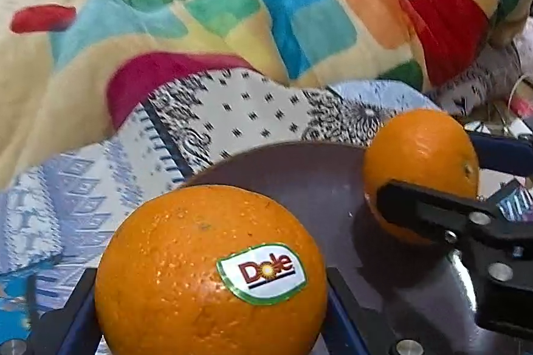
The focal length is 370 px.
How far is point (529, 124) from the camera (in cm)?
45.8
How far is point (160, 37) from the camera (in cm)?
33.7
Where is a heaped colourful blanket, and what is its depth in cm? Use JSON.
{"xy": [6, 59], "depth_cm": 33.6}
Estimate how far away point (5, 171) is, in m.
0.300
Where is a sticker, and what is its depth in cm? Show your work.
Position in the image: (267, 273)
Endpoints: (252, 247), (273, 303)
Span in pixels = sqrt((273 - 252)^2 + (303 - 247)^2) = 60 px
Physical span ≈ 1.4 cm
Depth = focal length * physical span / span in pixels = 370 * 1.4 / 60 = 8.6 cm
